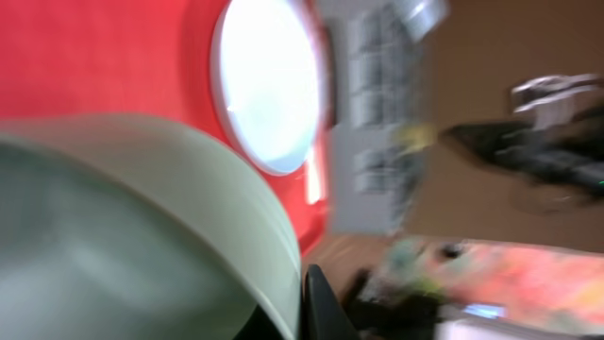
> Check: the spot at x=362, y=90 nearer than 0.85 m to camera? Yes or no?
Yes
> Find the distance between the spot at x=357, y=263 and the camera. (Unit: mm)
Roughly 607 mm
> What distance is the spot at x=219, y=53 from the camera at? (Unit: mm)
Roughly 243 mm
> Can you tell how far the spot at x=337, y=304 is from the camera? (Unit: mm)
Roughly 68 mm
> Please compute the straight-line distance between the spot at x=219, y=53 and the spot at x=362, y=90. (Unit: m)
Roughly 0.241 m
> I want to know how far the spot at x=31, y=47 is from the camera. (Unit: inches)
Roughly 5.5 in
